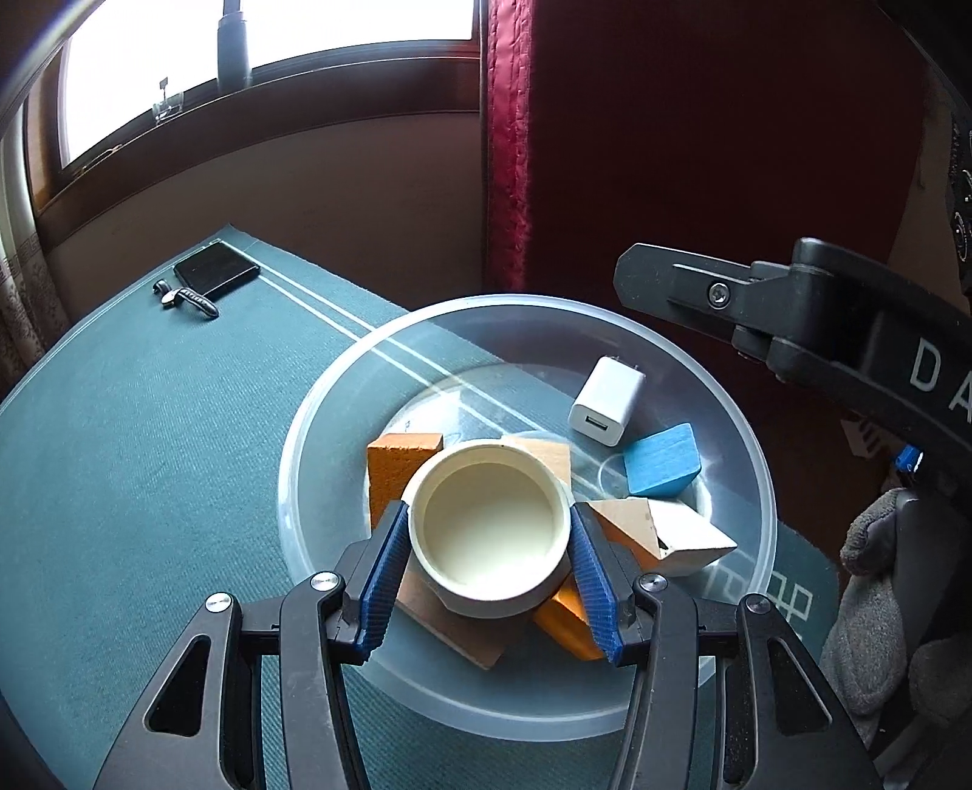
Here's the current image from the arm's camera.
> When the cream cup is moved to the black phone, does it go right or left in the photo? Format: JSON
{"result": "left"}
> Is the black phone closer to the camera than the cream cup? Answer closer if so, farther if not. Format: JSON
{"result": "farther"}
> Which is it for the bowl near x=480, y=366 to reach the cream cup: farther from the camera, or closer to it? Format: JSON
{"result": "closer"}
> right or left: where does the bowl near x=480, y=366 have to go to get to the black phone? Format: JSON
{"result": "left"}
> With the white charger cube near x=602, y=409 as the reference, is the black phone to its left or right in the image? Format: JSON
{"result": "left"}
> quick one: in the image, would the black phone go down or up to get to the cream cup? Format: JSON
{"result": "down"}
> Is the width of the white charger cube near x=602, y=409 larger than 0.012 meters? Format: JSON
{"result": true}
